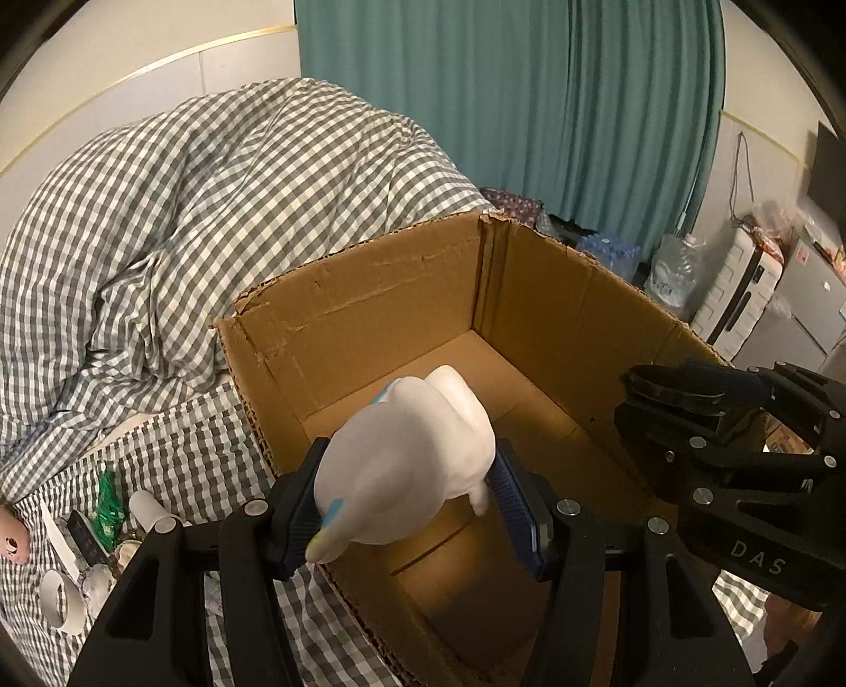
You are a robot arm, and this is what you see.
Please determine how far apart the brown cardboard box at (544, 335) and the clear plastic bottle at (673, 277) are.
142.2 centimeters

